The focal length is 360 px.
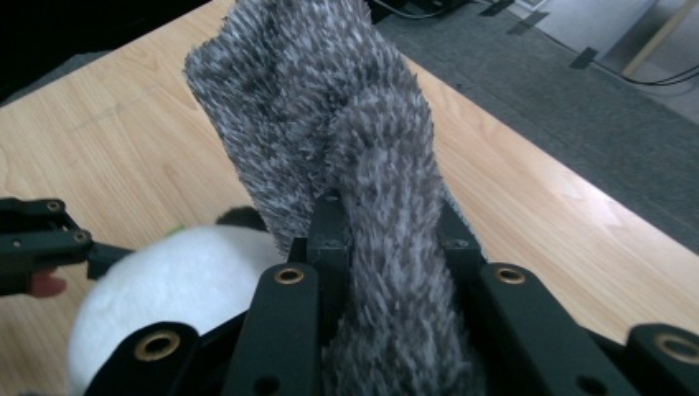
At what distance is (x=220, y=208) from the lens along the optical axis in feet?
0.94

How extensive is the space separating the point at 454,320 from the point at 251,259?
0.374 feet

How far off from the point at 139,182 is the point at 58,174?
7.0 centimetres

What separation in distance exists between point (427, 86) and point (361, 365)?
1.055 ft

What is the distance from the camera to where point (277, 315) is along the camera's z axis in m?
0.06

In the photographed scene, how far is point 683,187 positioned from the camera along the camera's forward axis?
3.458 feet

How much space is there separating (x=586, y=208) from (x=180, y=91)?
1.227 ft

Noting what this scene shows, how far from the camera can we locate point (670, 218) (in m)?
1.01

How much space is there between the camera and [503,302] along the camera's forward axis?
64 mm

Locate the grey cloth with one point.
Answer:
[330, 141]

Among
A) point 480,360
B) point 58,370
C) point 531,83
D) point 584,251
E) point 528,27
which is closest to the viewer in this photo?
point 480,360

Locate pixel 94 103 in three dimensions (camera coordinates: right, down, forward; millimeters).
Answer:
(-238, -89, 334)

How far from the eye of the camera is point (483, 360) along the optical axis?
2.65 inches

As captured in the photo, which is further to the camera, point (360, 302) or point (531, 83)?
point (531, 83)

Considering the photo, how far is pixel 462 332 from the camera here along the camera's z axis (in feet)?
0.23

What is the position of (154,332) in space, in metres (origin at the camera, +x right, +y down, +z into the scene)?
(-0.033, 0.023, 0.060)

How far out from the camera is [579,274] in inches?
10.35
